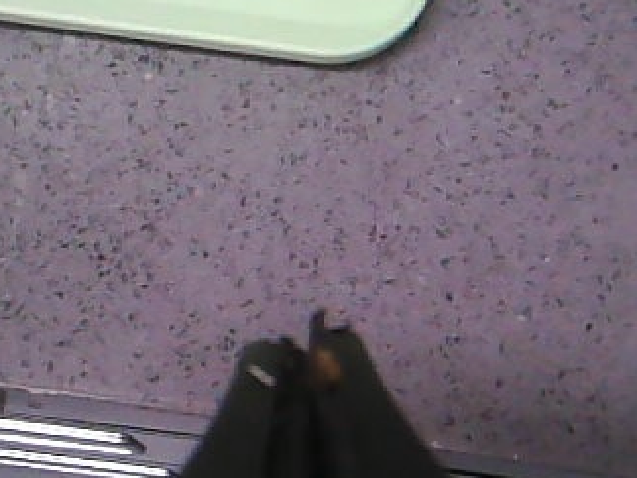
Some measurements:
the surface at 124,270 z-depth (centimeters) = 29.6
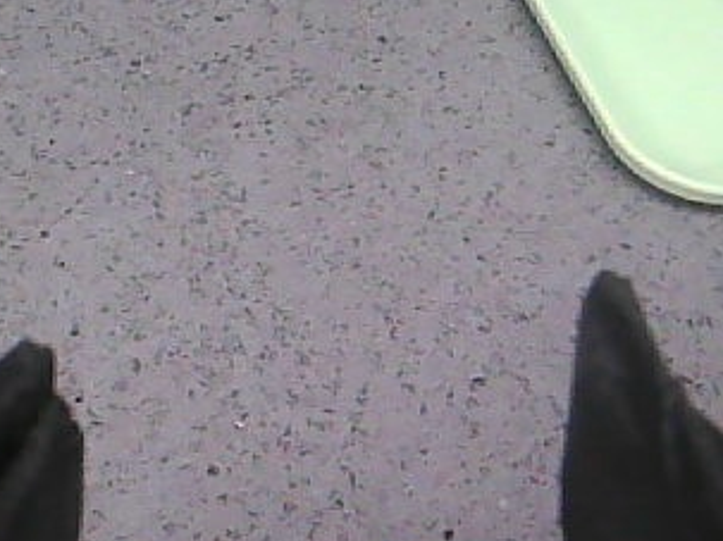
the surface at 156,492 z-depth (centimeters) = 29.2
